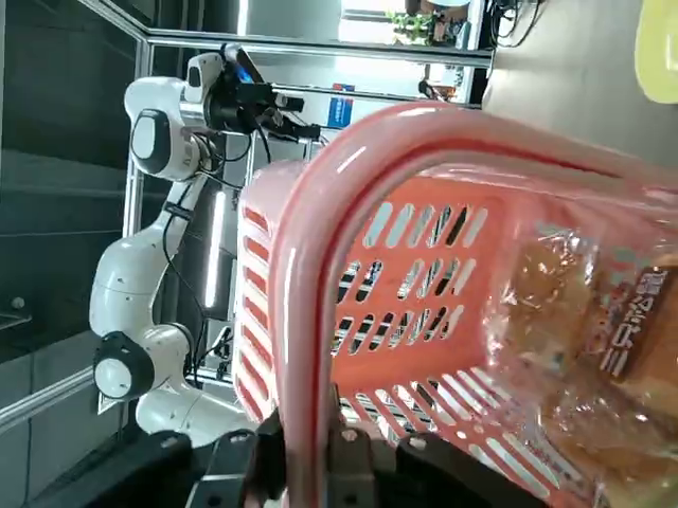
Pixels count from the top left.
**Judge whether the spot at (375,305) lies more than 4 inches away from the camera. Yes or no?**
yes

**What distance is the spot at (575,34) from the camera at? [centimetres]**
About 56.0 centimetres from the camera.

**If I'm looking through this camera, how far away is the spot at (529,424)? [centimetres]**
Estimated at 22.5 centimetres.

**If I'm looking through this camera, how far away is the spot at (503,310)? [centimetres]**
The depth is 26.4 centimetres.

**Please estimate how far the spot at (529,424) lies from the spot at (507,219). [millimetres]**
Straight line: 121 millimetres.

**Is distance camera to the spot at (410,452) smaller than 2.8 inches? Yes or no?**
no

